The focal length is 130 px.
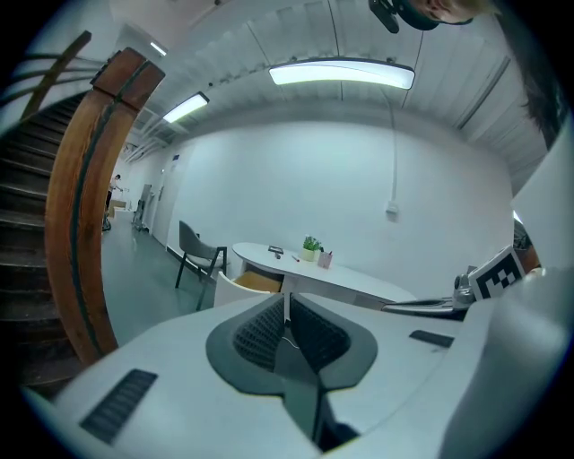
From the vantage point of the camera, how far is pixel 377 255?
3.326 ft

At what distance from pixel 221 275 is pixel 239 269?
0.97m

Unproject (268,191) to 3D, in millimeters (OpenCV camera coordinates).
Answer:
(-187, -379, 1433)

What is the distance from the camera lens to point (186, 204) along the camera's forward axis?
1983 millimetres

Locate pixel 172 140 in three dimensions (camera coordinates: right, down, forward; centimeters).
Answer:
(-310.0, -236.3, 269.4)

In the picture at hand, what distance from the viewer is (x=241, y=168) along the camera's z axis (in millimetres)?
1612

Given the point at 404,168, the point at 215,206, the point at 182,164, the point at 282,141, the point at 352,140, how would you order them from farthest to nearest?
the point at 182,164
the point at 215,206
the point at 282,141
the point at 352,140
the point at 404,168

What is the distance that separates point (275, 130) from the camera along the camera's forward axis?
1510 mm

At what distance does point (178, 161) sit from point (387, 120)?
12.179 ft

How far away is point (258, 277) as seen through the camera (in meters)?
0.83

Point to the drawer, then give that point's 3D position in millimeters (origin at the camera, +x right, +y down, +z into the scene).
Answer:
(255, 281), at (-200, 362, 833)

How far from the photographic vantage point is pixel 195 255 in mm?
1063

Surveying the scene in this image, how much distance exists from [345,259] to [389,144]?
1.23 metres

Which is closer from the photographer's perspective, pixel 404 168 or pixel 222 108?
pixel 404 168

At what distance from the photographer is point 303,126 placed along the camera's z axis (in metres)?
1.39

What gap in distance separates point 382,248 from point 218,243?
5.847 ft

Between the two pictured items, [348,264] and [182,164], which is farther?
[182,164]

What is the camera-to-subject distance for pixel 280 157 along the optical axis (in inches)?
56.46
